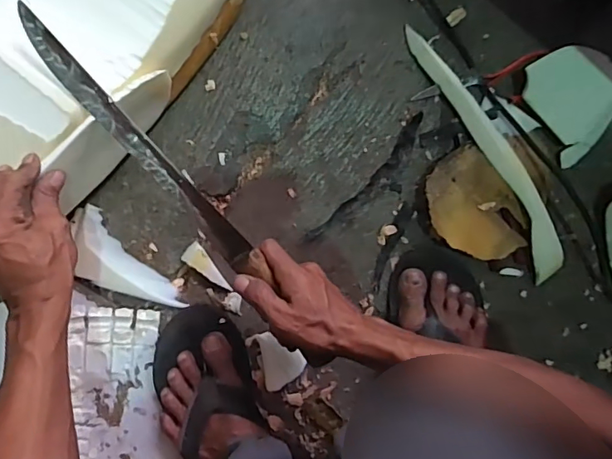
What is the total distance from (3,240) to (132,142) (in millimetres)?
133

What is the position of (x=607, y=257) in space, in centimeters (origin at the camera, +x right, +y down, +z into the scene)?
(36.4, 3.4, 61.7)

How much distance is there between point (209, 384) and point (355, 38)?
42.5cm

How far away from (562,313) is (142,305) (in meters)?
0.520

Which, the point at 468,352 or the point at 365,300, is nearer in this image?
the point at 468,352

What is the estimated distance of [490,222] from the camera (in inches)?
22.63

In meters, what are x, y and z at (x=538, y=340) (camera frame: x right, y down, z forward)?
(0.289, 0.138, 0.637)

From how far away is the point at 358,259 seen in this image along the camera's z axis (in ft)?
1.994

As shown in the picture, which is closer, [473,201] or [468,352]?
[468,352]

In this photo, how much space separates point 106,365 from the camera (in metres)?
0.585

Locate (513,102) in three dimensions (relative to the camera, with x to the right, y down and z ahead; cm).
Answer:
(24.1, -14.8, 58.6)

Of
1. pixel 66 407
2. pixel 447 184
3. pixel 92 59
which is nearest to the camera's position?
pixel 66 407

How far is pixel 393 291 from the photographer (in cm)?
60.6

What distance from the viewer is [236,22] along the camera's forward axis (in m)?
0.553

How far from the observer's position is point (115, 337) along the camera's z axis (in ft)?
1.908

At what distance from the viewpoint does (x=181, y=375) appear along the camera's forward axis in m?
0.573

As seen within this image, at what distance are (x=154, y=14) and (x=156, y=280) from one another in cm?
29.6

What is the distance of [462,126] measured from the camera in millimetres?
571

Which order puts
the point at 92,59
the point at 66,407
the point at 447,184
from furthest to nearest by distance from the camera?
the point at 447,184 > the point at 92,59 > the point at 66,407

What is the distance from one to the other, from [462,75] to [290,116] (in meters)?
0.200

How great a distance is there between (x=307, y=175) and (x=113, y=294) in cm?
27.2

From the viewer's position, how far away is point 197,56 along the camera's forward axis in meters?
0.522

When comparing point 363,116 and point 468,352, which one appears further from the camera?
point 363,116
